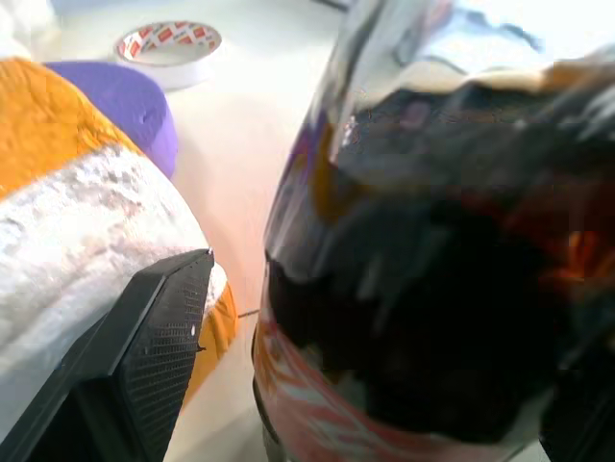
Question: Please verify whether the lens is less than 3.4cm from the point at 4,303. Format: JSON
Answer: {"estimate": false}

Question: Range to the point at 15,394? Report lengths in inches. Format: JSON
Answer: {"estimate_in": 2.7}

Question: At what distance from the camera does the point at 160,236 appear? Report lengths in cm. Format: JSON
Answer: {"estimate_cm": 10.1}

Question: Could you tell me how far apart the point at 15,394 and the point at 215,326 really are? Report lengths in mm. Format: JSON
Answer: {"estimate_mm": 64}

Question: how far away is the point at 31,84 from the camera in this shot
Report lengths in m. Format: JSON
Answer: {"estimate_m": 0.093}

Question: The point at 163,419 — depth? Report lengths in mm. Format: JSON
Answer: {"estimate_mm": 69}

